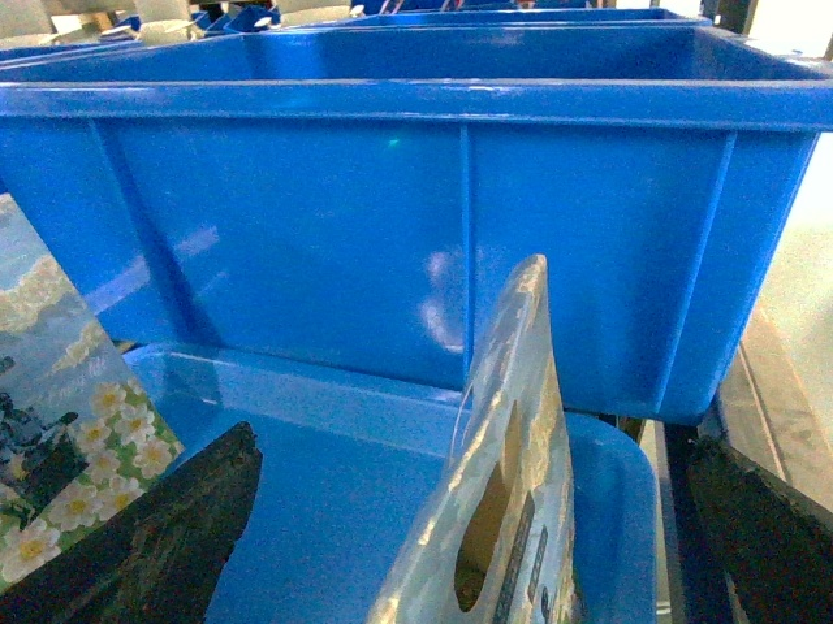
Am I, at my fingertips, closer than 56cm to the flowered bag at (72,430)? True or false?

True.

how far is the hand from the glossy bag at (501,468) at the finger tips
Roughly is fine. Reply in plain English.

The gap between the jaw tips and the glossy bag at (501,468) is about 1cm.

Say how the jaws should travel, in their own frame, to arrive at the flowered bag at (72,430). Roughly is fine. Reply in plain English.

In the gripper's frame, the offset from the fingertips to the flowered bag at (72,430) is 18cm to the left, 10cm down and 11cm forward.

